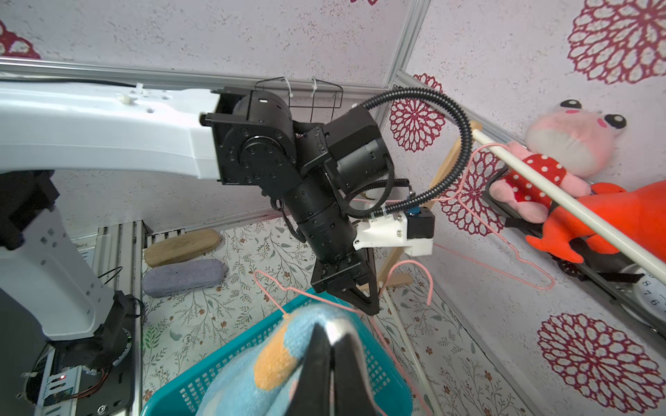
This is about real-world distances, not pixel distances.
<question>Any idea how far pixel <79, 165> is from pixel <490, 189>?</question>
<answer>556mm.</answer>
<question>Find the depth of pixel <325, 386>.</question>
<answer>64mm.</answer>
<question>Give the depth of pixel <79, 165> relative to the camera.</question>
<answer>177mm.</answer>
